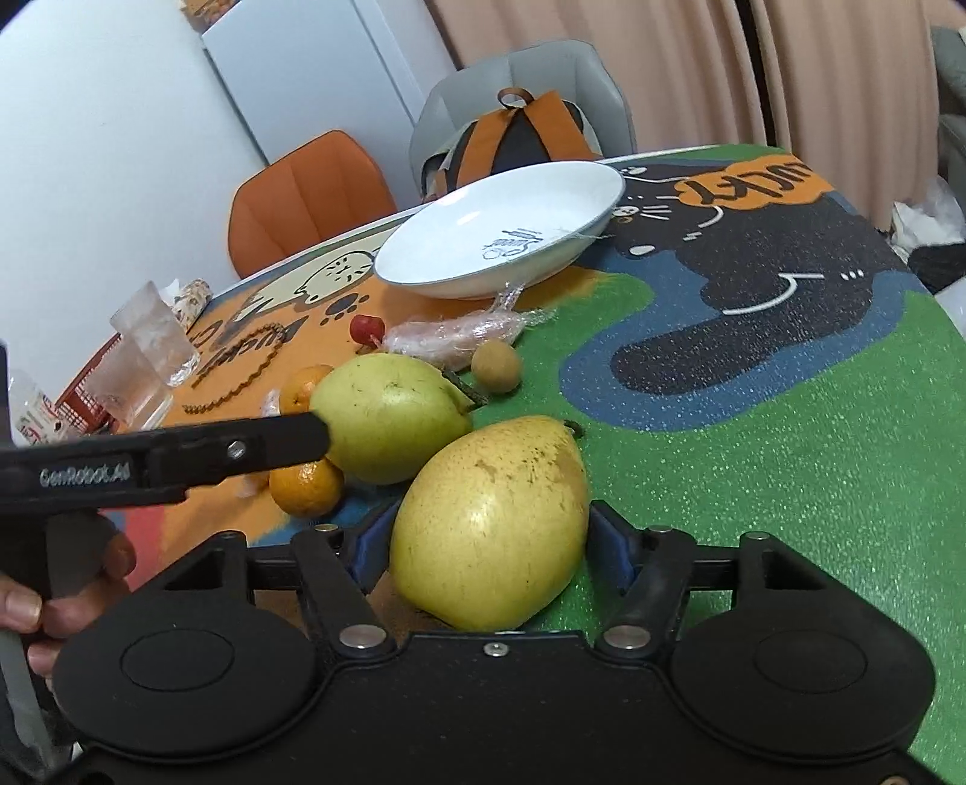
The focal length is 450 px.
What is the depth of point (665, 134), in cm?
127.5
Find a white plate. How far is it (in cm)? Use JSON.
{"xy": [518, 224], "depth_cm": 37.8}
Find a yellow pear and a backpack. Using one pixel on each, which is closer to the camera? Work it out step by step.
Yellow pear: at (491, 522), depth: about 11.0 cm
Backpack: at (544, 129), depth: about 68.0 cm
Compare the depths: 11.0 < 68.0
Closer to the camera: yellow pear
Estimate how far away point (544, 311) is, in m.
0.269
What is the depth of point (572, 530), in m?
0.118
